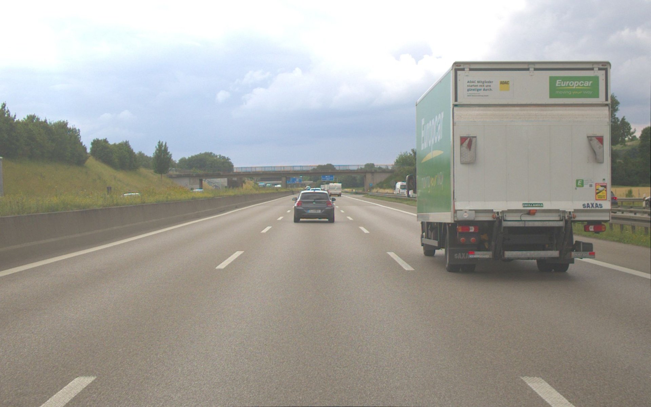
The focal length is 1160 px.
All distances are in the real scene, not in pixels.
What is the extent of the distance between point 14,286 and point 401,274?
6437mm

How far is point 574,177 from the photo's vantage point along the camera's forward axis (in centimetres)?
1726

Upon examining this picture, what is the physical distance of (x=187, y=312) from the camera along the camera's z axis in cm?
1403

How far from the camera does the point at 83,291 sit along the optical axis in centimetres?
1661

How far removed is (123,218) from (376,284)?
61.2 feet

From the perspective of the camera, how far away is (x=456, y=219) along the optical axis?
63.4 feet

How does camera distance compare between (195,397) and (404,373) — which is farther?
(404,373)

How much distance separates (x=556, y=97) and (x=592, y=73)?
0.65 metres

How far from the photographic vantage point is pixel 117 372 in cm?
951

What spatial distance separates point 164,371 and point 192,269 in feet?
38.1

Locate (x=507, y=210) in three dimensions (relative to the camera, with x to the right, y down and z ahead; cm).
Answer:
(272, 16, 1720)

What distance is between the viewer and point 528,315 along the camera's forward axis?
13.8 m

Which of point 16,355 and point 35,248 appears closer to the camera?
point 16,355

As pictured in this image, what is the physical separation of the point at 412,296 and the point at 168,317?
13.0 feet

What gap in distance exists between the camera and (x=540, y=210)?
1718 centimetres

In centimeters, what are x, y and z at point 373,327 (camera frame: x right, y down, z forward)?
(54, 139, 1269)

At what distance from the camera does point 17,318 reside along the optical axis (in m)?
13.3

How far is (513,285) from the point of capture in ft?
58.7

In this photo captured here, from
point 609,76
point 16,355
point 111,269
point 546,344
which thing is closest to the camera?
point 16,355

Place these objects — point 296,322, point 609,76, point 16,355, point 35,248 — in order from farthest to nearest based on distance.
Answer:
point 35,248, point 609,76, point 296,322, point 16,355

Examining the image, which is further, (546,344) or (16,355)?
(546,344)

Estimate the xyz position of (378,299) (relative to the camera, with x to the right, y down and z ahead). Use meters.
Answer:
(0.73, 1.33, 15.53)

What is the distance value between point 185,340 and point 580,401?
15.4ft
